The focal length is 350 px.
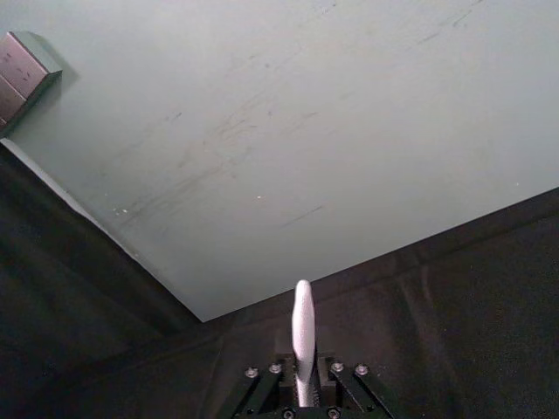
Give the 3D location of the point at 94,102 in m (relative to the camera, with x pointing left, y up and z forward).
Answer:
(0.382, 0.223, 0.708)

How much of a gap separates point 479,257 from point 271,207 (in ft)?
1.616

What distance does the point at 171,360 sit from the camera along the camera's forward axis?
52.2 centimetres

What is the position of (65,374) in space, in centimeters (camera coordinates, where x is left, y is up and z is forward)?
(48.1, -37.0, 76.6)

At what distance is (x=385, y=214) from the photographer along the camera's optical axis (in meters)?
0.739

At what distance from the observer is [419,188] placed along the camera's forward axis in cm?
69.5

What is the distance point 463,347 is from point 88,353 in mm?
878

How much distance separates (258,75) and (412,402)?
0.553m

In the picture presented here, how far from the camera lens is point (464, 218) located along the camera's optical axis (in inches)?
28.11

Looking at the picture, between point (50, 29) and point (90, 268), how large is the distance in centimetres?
53.8

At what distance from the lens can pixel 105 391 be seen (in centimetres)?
57.9

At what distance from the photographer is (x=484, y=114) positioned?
0.599m

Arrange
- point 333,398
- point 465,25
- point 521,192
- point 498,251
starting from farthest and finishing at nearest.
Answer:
point 521,192, point 465,25, point 498,251, point 333,398

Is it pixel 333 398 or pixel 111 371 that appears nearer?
pixel 333 398

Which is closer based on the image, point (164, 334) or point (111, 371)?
point (111, 371)

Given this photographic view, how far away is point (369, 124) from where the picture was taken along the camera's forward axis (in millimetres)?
641

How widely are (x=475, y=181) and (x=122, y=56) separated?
72.1 cm

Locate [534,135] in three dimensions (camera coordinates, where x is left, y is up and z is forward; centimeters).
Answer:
(-45.3, 13.2, 60.5)

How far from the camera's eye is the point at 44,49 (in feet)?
2.150

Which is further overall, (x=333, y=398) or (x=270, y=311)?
(x=270, y=311)

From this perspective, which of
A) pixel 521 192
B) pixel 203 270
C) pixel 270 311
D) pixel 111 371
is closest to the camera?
pixel 270 311

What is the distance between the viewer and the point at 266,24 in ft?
1.901

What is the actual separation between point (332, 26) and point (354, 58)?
64 mm
